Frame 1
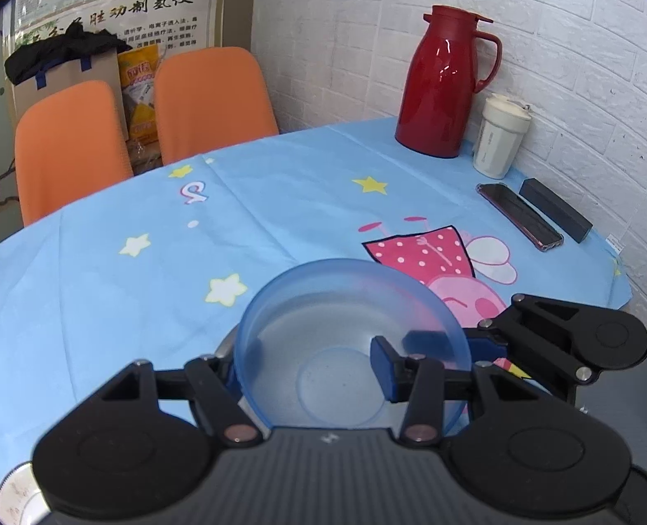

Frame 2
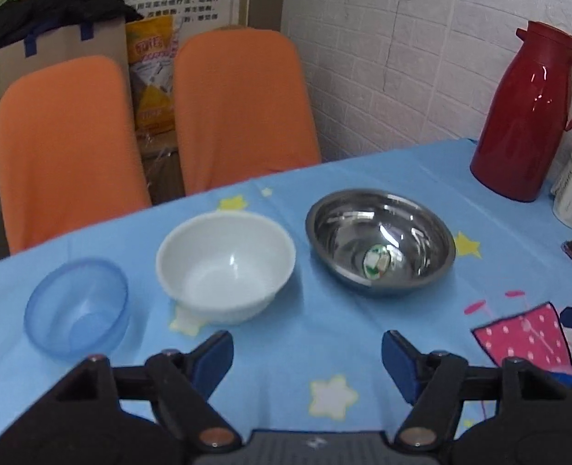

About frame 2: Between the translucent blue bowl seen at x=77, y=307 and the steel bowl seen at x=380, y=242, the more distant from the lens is the steel bowl.
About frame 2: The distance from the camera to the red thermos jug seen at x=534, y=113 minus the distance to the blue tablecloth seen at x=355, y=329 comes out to 11.3 cm.
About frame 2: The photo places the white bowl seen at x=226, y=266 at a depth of 32.5 cm.
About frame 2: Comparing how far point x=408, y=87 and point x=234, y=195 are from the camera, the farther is point x=408, y=87.
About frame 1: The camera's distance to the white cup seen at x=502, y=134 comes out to 42.9 cm.
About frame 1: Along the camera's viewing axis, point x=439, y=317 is 13.8 cm out.
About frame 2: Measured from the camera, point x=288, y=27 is 112.5 cm away.
